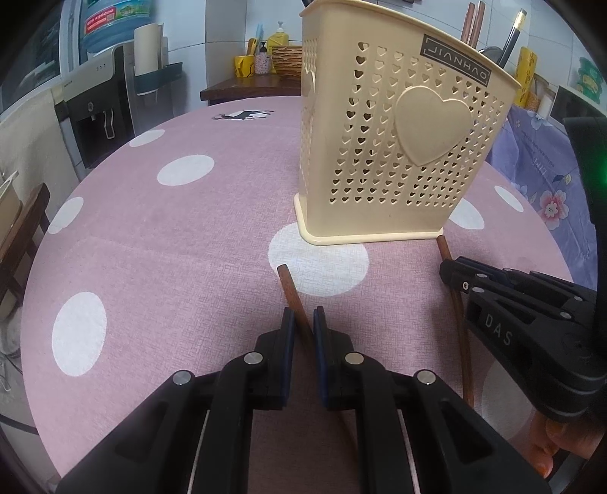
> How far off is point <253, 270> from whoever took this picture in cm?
15.1 cm.
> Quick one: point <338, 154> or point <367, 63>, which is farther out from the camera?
Point <338, 154>.
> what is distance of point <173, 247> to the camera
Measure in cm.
15.7 cm.
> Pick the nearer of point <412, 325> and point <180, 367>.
Point <180, 367>.
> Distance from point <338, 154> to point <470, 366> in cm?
15.6 cm.
